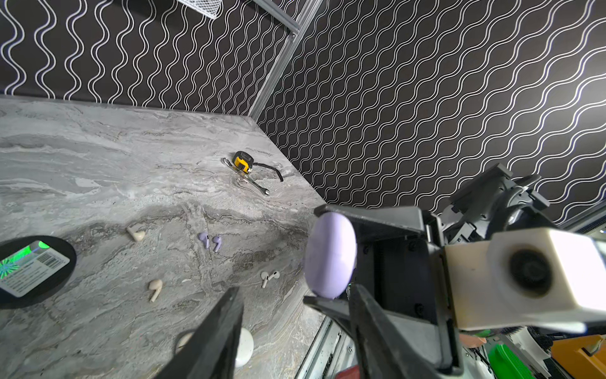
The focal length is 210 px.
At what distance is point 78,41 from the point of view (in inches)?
17.88

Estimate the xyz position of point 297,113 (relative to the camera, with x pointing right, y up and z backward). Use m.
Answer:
(-0.006, 0.273, -0.938)

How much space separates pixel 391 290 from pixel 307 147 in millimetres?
794

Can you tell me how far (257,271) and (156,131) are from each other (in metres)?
0.44

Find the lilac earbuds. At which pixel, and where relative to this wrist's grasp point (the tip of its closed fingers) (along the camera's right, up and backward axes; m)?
(204, 239), offset (-0.197, -0.067, -0.349)

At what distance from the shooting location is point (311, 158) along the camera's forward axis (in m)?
0.93

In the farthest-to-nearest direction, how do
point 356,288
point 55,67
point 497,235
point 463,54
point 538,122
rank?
point 463,54 > point 538,122 > point 55,67 > point 497,235 > point 356,288

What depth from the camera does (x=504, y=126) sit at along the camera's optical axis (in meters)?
0.57

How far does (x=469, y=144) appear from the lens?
0.62m

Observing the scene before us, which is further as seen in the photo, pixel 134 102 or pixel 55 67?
pixel 134 102

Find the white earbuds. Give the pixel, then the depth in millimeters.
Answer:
(265, 280), 458 millimeters

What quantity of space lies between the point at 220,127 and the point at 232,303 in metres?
0.78

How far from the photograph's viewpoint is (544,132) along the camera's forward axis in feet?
1.74

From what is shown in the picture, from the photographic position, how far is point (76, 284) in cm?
29.4

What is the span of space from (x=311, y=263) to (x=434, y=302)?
8.5 cm

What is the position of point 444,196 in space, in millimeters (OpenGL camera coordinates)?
(463, -50, -670)

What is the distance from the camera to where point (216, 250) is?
1.464 feet

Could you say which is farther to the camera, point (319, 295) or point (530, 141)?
point (530, 141)

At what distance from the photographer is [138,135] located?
530 mm
